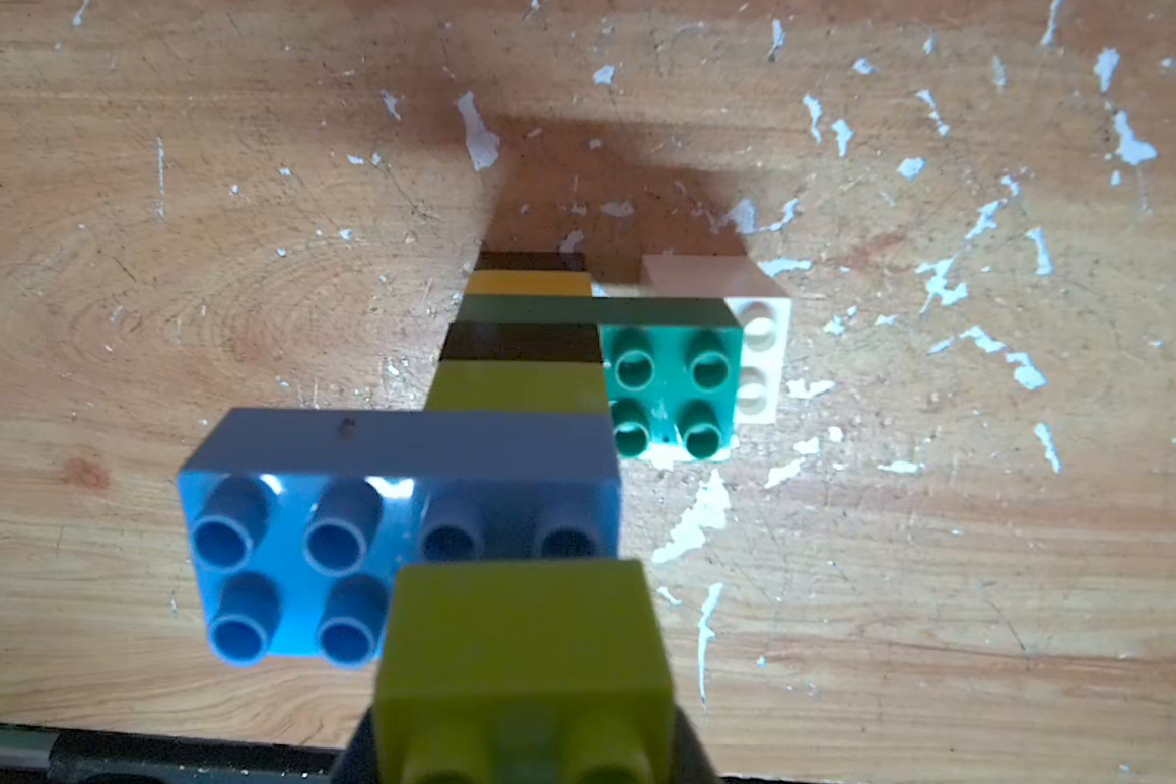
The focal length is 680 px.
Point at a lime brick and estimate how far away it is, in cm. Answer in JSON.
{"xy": [522, 710], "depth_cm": 6.6}
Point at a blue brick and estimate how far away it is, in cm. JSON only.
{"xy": [319, 494], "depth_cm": 9.5}
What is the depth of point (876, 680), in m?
0.254
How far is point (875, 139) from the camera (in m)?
0.187
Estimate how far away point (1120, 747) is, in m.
0.261
